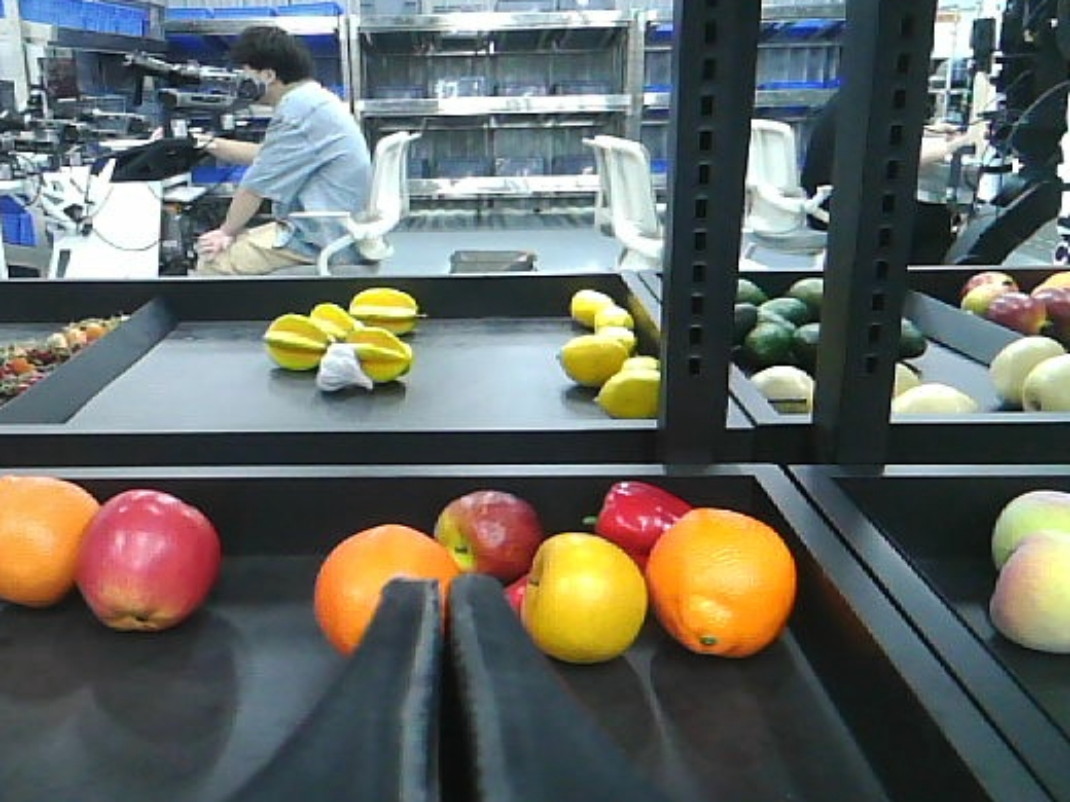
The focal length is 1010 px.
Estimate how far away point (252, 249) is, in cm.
334.7
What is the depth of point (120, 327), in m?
1.385
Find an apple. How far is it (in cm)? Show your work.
Pixel: (149, 552)
Edge pixels: (114, 628), (178, 499)
Apparent size = sqrt((178 - 114)^2 + (628 - 499)^2) = 144 px
Real size ≈ 9.5 cm
Distance = focal length * real size / apparent size = 1010 * 9.5 / 144 = 66.6 cm
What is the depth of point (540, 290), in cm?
157.2
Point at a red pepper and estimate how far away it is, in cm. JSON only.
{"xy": [638, 511], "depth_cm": 74.4}
